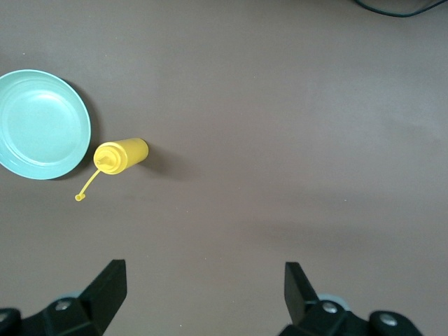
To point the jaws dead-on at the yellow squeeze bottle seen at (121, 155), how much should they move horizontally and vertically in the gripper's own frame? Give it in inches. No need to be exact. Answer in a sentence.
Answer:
In the gripper's own frame, pointing the fingers straight at the yellow squeeze bottle seen at (121, 155) calls for a shift of 6 inches left and 2 inches up.
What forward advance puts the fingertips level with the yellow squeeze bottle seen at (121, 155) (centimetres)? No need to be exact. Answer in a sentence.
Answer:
Counting only the direction the gripper points, the yellow squeeze bottle seen at (121, 155) is ahead of the jaw tips by 24 centimetres.
